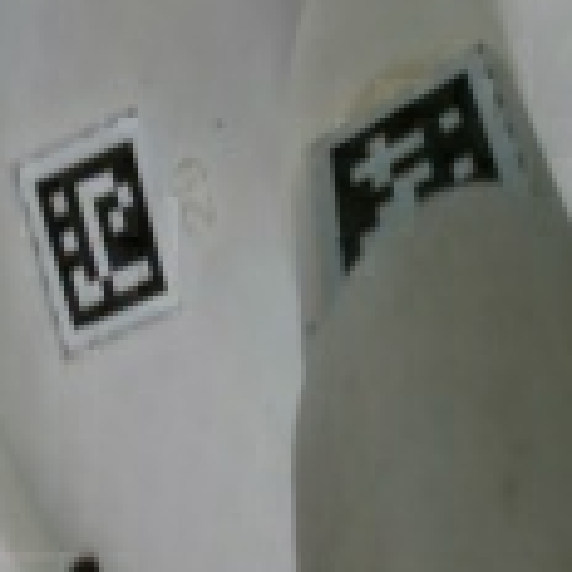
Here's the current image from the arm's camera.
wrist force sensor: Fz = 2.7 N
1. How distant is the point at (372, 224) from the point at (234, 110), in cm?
7
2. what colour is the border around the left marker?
White
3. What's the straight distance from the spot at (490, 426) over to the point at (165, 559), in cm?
13
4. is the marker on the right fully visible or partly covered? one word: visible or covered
Covered
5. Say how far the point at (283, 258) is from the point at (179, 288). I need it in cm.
2
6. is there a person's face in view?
No, there's no face in view.
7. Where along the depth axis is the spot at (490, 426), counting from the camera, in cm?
7
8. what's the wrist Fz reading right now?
The wrist Fz reading is 2.7 N.
